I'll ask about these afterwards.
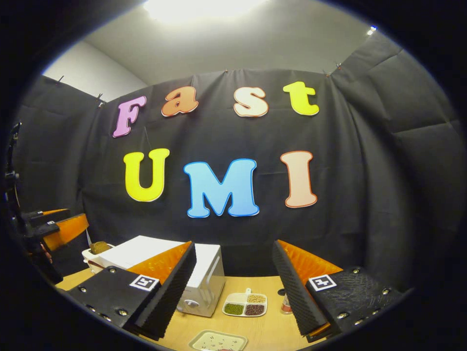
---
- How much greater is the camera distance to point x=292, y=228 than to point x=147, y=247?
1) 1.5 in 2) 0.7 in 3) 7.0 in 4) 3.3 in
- 3) 7.0 in
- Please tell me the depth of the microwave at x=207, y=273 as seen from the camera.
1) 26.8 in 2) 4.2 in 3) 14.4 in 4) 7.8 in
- 3) 14.4 in
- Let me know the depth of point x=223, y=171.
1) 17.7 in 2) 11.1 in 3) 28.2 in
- 3) 28.2 in
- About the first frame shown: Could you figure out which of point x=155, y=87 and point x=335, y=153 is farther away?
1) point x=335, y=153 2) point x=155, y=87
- 2) point x=155, y=87
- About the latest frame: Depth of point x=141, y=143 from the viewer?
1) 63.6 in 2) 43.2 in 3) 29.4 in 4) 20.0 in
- 3) 29.4 in
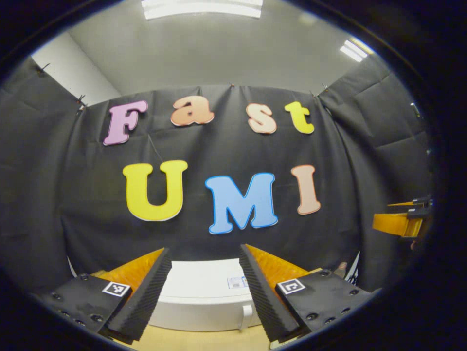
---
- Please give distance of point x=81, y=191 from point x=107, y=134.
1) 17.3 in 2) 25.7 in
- 1) 17.3 in
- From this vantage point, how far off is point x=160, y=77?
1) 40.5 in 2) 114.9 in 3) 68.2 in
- 3) 68.2 in
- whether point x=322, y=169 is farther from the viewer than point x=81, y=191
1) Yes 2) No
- 1) Yes
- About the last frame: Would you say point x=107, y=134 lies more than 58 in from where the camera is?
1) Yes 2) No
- 2) No
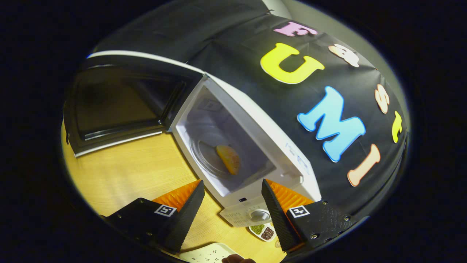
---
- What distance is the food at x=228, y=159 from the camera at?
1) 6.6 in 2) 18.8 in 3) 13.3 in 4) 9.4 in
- 3) 13.3 in
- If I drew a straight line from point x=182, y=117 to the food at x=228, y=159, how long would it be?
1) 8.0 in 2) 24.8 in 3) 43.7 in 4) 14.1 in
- 1) 8.0 in
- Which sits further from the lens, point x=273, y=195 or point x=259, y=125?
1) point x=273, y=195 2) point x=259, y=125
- 2) point x=259, y=125
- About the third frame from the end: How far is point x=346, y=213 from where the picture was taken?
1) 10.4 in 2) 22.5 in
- 2) 22.5 in
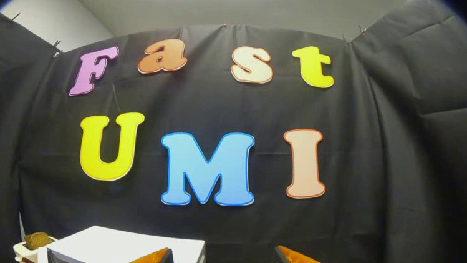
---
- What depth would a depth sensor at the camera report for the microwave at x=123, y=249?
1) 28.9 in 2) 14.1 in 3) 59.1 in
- 2) 14.1 in
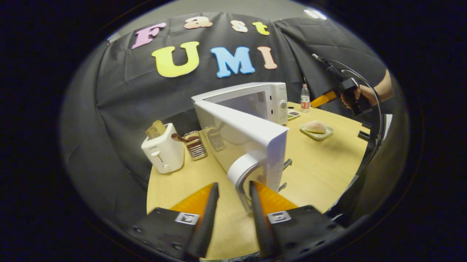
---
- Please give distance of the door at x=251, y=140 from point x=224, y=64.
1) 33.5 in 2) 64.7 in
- 1) 33.5 in
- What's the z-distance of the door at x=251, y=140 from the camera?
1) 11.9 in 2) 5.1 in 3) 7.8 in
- 2) 5.1 in
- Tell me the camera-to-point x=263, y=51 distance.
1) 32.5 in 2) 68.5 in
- 1) 32.5 in
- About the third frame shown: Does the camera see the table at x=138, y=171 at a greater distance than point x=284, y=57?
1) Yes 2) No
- 2) No
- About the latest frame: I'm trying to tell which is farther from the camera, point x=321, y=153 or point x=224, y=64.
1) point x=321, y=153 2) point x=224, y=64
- 2) point x=224, y=64
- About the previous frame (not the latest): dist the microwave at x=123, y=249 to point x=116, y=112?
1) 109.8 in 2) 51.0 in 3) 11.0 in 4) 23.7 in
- 4) 23.7 in
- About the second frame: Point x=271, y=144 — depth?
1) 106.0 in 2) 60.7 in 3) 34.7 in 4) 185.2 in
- 3) 34.7 in
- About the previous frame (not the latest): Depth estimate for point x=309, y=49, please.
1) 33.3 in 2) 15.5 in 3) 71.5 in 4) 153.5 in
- 1) 33.3 in
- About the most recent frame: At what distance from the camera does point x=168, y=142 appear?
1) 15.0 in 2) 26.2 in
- 1) 15.0 in
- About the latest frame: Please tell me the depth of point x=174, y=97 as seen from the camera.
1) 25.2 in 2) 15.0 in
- 1) 25.2 in
